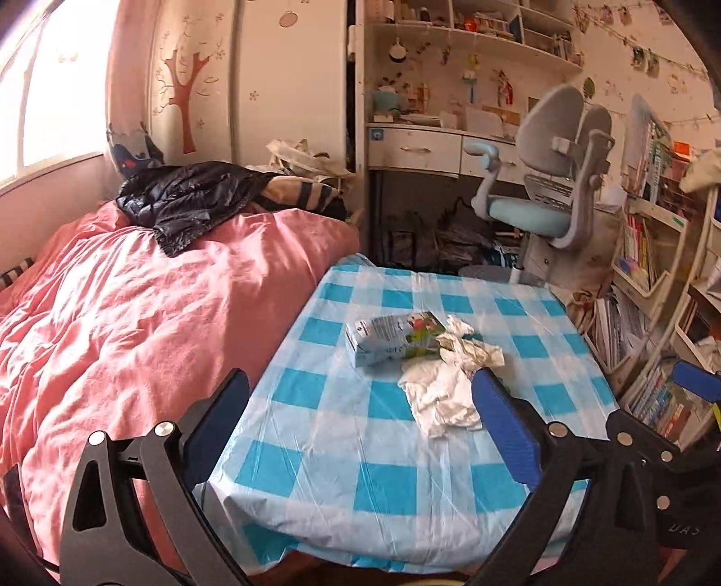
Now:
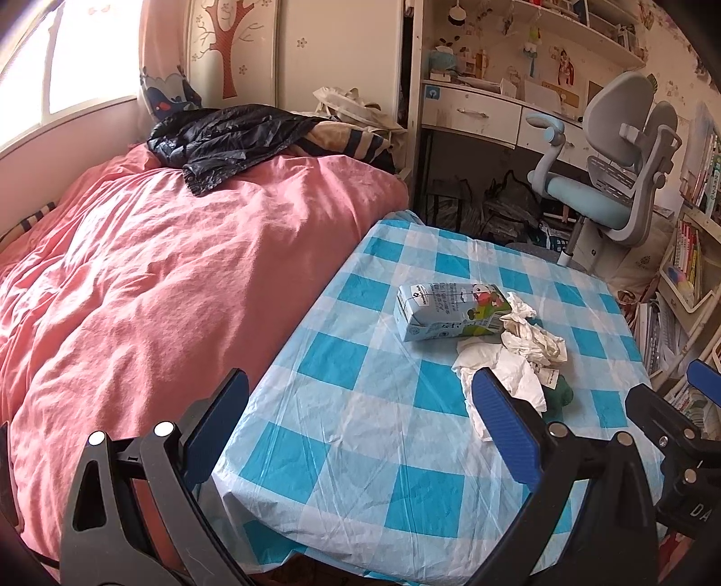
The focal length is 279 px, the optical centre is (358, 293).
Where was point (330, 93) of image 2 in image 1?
[282, 146]
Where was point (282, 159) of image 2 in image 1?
[242, 217]
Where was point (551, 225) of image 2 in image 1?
[504, 242]
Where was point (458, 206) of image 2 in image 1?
[411, 239]
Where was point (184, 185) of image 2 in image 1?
[156, 246]
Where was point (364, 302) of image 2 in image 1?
[321, 340]
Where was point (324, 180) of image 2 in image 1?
[280, 235]
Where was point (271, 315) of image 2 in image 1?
[246, 357]
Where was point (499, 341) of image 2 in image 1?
[439, 358]
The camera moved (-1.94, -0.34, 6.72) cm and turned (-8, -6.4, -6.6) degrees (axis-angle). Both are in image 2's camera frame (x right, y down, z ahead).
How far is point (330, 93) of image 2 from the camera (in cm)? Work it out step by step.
Same point in image 1: (282, 146)
Lens distortion: too large to triangulate
Estimated depth ≈ 80.6 cm
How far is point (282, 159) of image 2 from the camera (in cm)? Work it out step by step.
Same point in image 1: (242, 217)
Lens distortion: too large to triangulate
Estimated depth ≈ 55.1 cm
